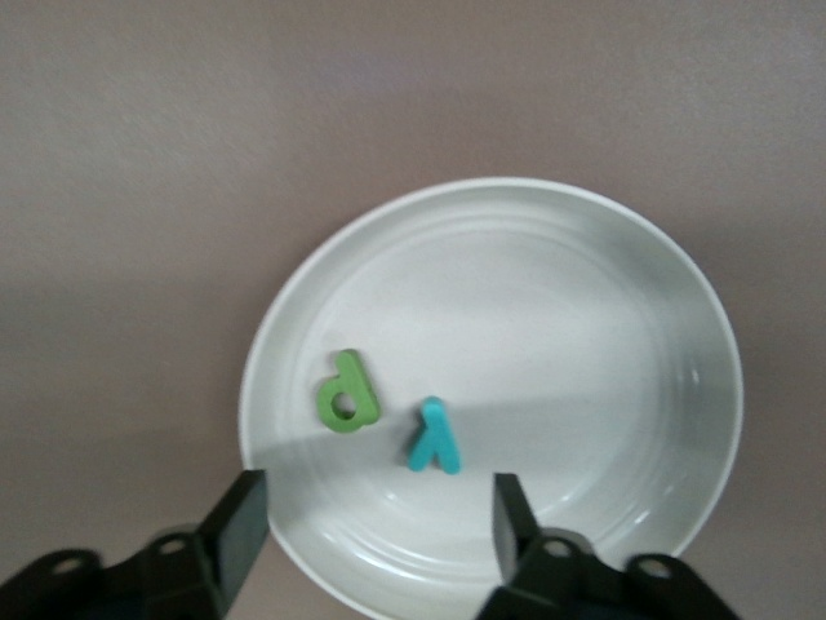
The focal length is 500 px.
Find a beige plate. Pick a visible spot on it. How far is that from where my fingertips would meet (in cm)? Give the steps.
Where the fingertips would meet: at (383, 494), depth: about 16.4 cm
Beige plate: at (556, 310), depth: about 20.8 cm
Ahead = object depth - fingertip depth = 20.8 - 16.4 = 4.4 cm
Right of the fingertips: about 6.9 cm
Down from the fingertips: about -6.0 cm
Total distance = sqrt(ahead^2 + right^2 + down^2) = sqrt(4.4^2 + 6.9^2 + (-6.0)^2) = 10.1 cm
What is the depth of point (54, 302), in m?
0.206
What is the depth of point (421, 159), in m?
0.197
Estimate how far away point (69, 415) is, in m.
0.218
